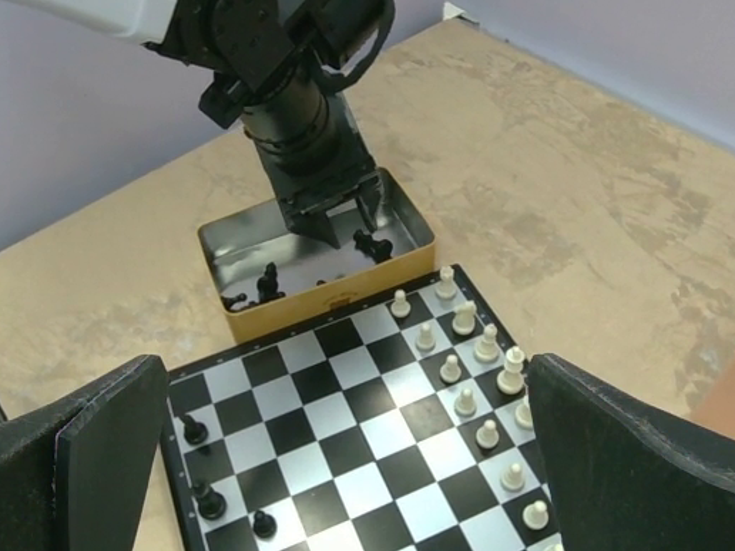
sensor-to-surface at (x=577, y=456) distance	118 mm
distance from camera to the surface at (x=381, y=540)	398 mm
Euclidean distance the surface at (x=449, y=352) to the surface at (x=506, y=202)	199 mm
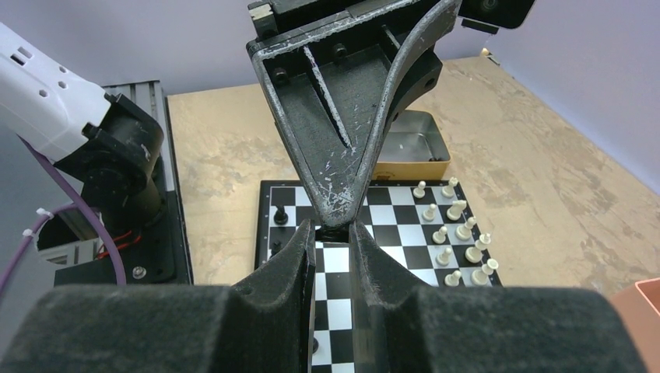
sensor-to-surface at (x=588, y=265) distance	438 mm
distance from camera to the surface at (x=321, y=290)	364 mm
Euclidean distance the surface at (x=321, y=290) to the surface at (x=198, y=103)	398 mm
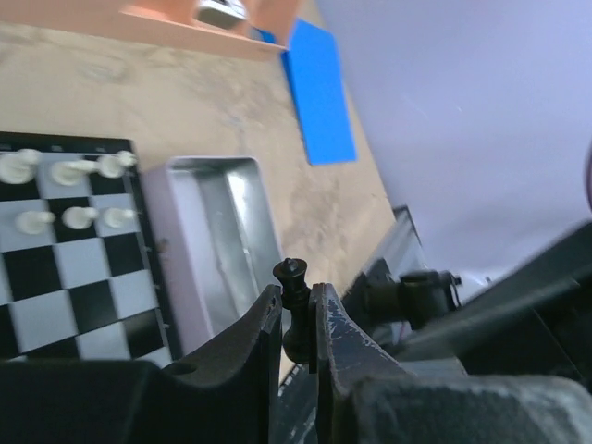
sensor-to-surface at (x=316, y=223) distance	569 mm
distance from camera to the surface at (x=67, y=309)	277 mm
Euclidean distance the surface at (x=516, y=247) to the surface at (x=67, y=309)	768 mm
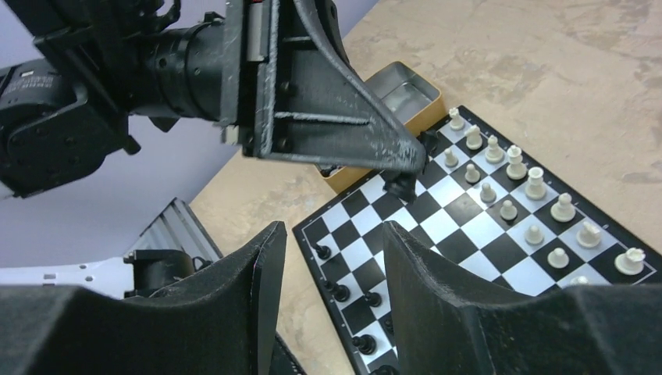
sensor-to-surface at (x=17, y=177) distance	203 mm
distance from camera to the surface at (x=257, y=181)	576 mm
Euclidean distance the surface at (x=16, y=241) to the surface at (x=549, y=54)	825 mm
